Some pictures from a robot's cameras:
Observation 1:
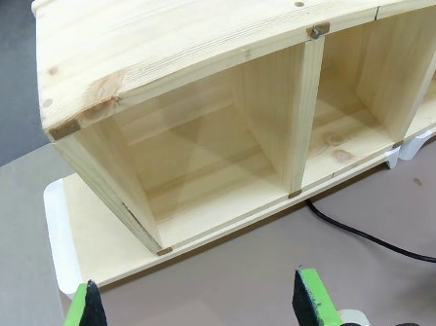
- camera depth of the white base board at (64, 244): 48.1 centimeters
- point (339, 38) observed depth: 52.2 centimeters
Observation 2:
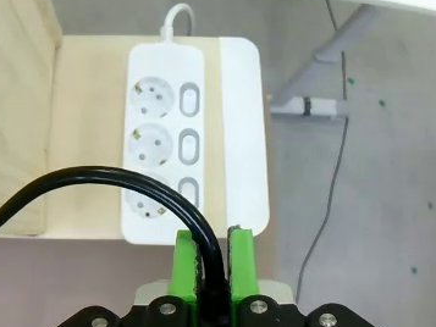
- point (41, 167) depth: 36.4 centimeters
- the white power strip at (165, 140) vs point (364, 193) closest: The white power strip at (165, 140)
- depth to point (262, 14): 151.4 centimeters
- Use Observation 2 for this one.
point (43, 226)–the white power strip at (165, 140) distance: 13.4 centimeters
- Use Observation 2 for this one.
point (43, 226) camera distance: 37.2 centimeters
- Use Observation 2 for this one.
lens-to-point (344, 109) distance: 147.3 centimeters
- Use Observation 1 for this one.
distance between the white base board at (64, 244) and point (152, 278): 14.2 centimeters
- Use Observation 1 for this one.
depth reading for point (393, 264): 45.7 centimeters
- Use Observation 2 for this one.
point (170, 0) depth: 146.5 centimeters
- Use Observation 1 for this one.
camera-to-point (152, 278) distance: 49.0 centimeters
